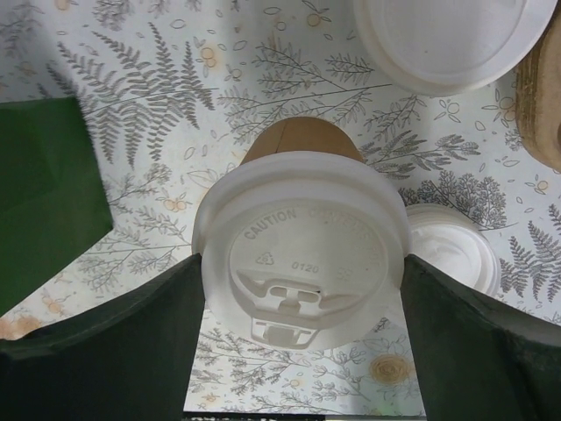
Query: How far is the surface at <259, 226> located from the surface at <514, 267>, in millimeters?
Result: 271 mm
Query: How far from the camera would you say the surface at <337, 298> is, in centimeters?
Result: 14.6 cm
